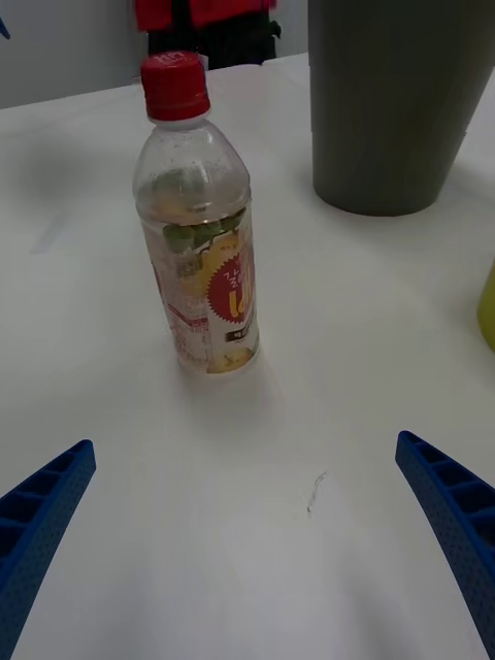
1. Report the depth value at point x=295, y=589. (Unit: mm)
208 mm
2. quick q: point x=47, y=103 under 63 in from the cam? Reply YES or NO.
YES
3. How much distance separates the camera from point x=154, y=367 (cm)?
31.5 cm
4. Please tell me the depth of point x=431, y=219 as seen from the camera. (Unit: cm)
44.9 cm
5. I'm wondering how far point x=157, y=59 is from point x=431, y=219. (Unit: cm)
36.4 cm
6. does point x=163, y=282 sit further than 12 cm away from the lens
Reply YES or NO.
YES
